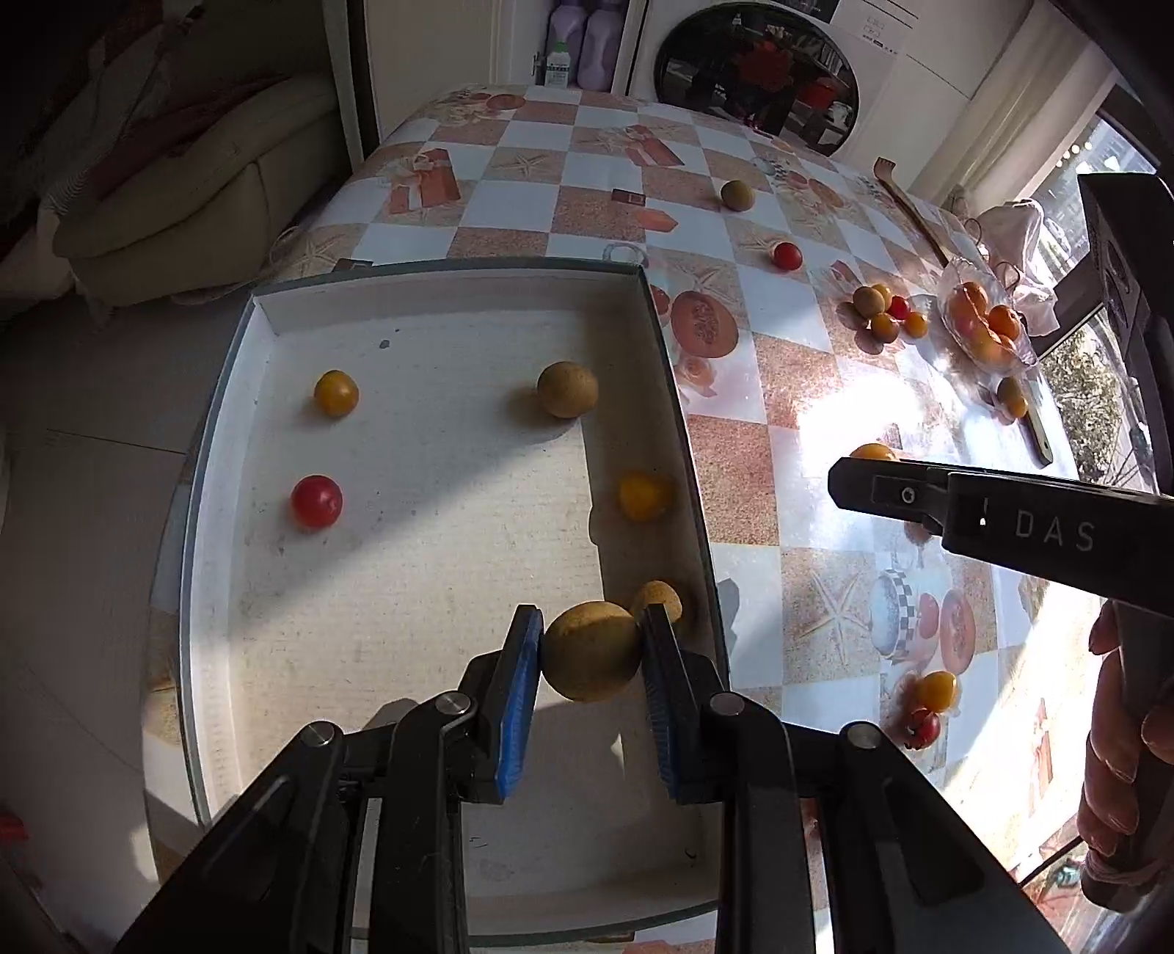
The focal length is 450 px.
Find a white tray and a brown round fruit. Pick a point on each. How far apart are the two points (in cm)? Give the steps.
White tray: pixel (478, 508), depth ≈ 18.8 cm
Brown round fruit: pixel (569, 389), depth ≈ 18.9 cm
Difference across the image ≈ 6.3 cm
Depth difference = 18.9 - 18.8 = 0.1 cm
Distance = √(difference across the image² + depth difference²) = √(6.3² + 0.1²) = 6.3 cm
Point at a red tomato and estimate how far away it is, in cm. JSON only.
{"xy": [315, 501], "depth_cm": 15.9}
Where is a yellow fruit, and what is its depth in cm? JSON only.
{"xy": [588, 650], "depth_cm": 10.5}
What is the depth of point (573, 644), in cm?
10.6
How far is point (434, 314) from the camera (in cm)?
22.0
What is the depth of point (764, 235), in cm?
29.5
